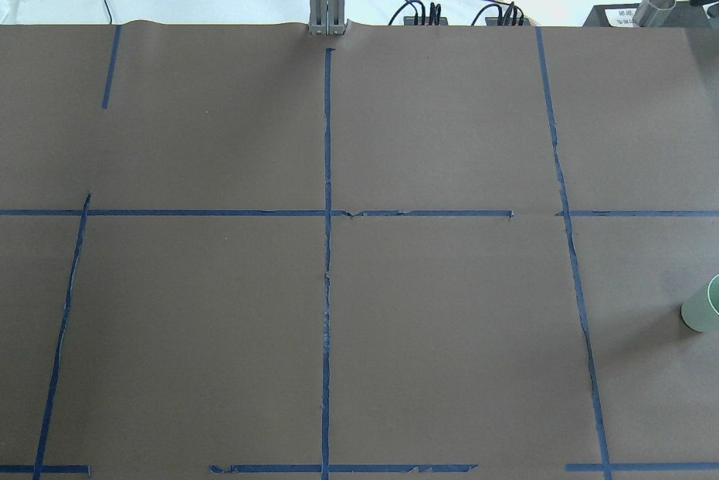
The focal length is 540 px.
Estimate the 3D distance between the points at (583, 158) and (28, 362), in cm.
95.6
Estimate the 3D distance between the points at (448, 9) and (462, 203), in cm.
54.6
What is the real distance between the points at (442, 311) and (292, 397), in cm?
26.4
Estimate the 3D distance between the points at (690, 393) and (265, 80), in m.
0.864
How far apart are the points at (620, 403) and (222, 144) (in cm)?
76.0
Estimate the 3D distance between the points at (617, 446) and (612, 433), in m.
0.019
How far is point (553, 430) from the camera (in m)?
0.776
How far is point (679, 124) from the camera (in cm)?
97.6
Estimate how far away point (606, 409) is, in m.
0.789
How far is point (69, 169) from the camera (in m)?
0.930
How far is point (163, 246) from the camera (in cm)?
87.3
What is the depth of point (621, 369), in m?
0.811
